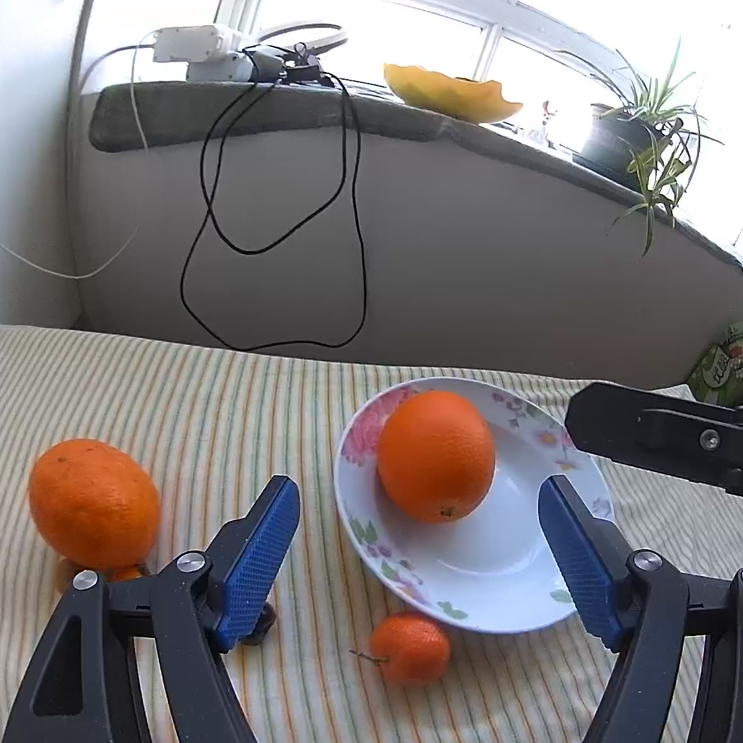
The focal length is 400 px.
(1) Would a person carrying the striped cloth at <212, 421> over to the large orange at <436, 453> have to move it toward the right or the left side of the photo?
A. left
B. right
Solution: B.
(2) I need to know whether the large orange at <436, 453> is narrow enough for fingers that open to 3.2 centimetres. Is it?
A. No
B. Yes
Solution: A.
